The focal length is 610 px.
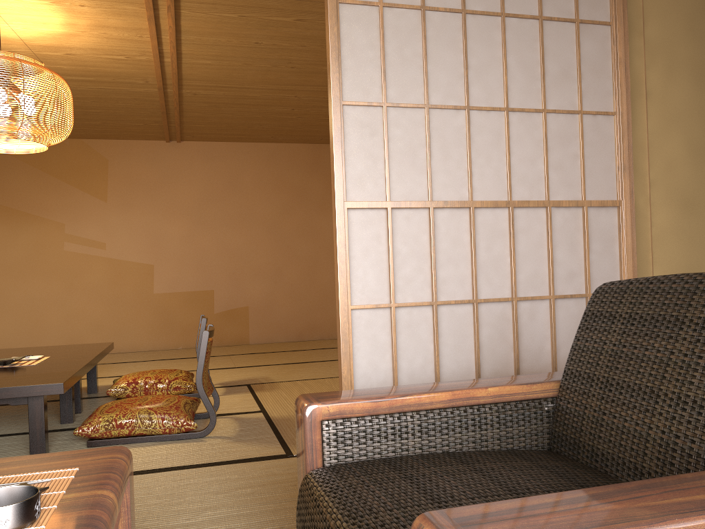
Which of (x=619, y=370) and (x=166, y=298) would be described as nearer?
(x=619, y=370)

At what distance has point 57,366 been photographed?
11.0ft

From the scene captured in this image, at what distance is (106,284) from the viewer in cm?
712

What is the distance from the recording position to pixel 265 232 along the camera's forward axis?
761 centimetres

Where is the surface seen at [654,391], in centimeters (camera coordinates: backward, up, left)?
(-114, -21, -56)

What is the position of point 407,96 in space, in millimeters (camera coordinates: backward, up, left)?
(-2810, 828, -255)

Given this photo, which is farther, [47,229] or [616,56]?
[47,229]

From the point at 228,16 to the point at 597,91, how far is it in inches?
91.8

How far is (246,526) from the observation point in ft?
6.46

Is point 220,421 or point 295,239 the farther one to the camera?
point 295,239

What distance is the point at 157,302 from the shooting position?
7.27 m

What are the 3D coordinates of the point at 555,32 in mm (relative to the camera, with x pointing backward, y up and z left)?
(-3642, 1455, -1214)

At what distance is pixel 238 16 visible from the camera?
3.95 meters

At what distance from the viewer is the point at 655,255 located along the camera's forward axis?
2.09m

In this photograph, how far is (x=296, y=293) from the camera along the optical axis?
7.71 meters

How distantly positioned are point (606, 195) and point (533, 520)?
10.2 ft

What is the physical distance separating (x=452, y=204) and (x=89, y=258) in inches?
245

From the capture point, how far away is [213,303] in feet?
24.4

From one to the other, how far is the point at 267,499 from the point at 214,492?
9.2 inches

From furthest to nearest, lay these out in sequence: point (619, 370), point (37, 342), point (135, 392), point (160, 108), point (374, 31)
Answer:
point (37, 342) → point (160, 108) → point (135, 392) → point (374, 31) → point (619, 370)

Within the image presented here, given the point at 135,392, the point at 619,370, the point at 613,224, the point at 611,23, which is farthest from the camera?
the point at 135,392

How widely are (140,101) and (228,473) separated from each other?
4.28 metres

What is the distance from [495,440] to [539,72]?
270cm
